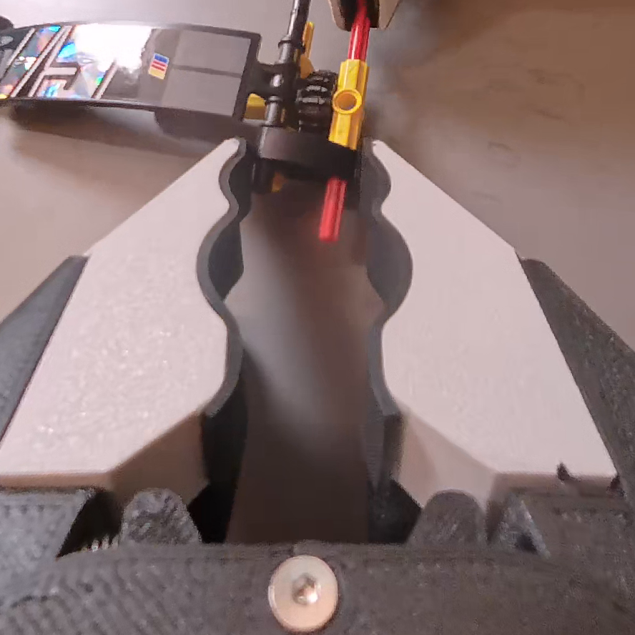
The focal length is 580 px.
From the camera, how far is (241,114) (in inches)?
5.10

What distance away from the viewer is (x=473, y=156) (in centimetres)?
15.2

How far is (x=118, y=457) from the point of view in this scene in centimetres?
6.9

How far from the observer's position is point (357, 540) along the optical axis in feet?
0.474

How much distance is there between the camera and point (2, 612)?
55mm

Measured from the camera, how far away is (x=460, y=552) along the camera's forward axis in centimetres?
6.1
